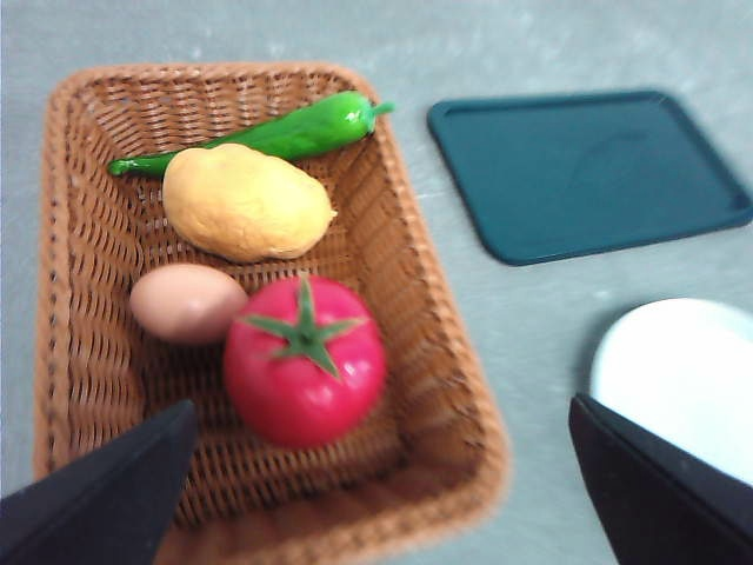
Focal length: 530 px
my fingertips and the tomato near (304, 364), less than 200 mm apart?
yes

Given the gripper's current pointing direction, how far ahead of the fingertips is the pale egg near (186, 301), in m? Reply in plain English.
To be level with the pale egg near (186, 301), the gripper must still advance 0.148 m.

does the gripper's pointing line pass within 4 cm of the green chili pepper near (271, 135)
no

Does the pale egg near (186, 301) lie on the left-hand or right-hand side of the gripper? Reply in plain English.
Relative to the gripper, the pale egg near (186, 301) is on the left.

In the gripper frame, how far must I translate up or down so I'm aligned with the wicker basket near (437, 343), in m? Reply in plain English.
For the arm to point straight at the wicker basket near (437, 343), its up/down shift in gripper coordinates is 0.057 m down.

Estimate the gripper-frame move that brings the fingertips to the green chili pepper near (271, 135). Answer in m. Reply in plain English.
Using the gripper's own axes, the move from the fingertips to the green chili pepper near (271, 135) is 0.073 m to the left, 0.040 m up and 0.244 m forward.

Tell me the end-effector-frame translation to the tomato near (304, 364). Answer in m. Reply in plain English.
In the gripper frame, the offset from the fingertips to the tomato near (304, 364) is 0.037 m to the left, 0.045 m down and 0.102 m forward.

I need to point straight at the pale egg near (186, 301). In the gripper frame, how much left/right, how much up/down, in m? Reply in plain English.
The sideways and vertical offset from the gripper's axis to the pale egg near (186, 301) is 0.103 m to the left and 0.034 m down.

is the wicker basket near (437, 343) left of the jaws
no

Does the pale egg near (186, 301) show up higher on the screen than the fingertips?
Yes.

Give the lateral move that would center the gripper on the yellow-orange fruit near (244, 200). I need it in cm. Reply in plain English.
To be in line with the yellow-orange fruit near (244, 200), the fingertips should slide 7.7 cm to the left.

